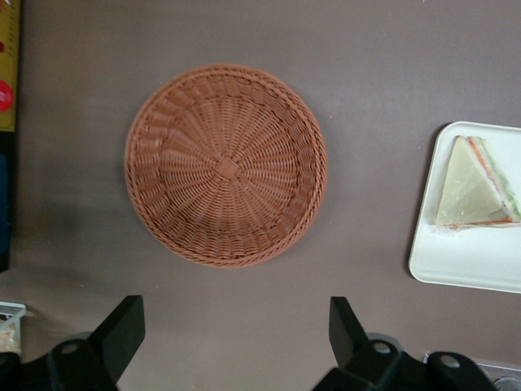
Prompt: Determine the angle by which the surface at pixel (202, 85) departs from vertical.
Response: 30°

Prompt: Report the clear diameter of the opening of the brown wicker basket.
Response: 27 cm

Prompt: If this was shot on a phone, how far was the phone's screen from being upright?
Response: 79°

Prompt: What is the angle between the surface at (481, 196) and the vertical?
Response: 18°

